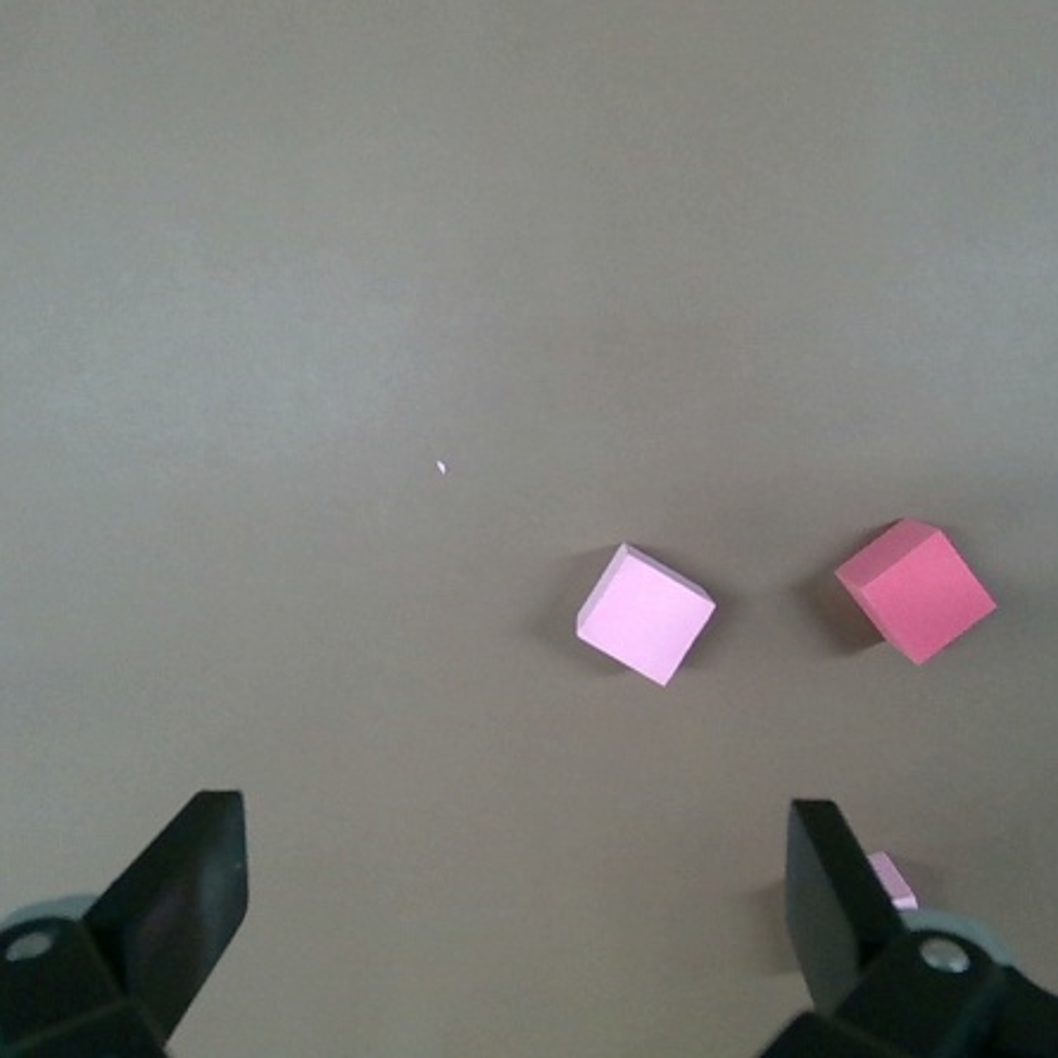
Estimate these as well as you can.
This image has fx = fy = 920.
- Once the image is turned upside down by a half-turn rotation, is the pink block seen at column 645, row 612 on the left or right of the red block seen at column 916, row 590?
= right
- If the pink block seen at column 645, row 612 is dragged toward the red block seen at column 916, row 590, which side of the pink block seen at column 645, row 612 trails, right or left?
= left
